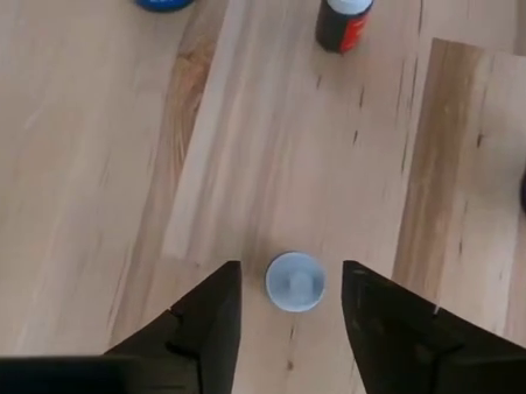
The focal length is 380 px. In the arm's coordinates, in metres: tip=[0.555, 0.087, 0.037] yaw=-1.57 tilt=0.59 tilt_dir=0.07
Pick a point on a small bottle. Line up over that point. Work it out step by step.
Small bottle: at (342, 36)
Spot straight below the gripper: (296, 275)
Offset right in the image ~ 0.020 m
Offset up in the image ~ 0.092 m
Image right, in the arm's axes = (cos(yaw), sin(yaw)) = (cos(-1.57), sin(-1.57)) = (0.001, -1.000)
Image up, in the arm's axes = (-sin(yaw), cos(yaw)) = (1.000, 0.001)
Move = offset right * image right + offset up * image up = 0.020 * (0.001, -1.000) + 0.092 * (1.000, 0.001) = (0.092, -0.020) m
Goal = tip + move = (0.555, 0.087) + (0.092, -0.020) = (0.647, 0.067) m
Distance to move = sqrt(0.092**2 + (-0.020)**2) = 0.094 m
Lined up before moving (within 0.02 m)? 0.094 >= 0.02, so no
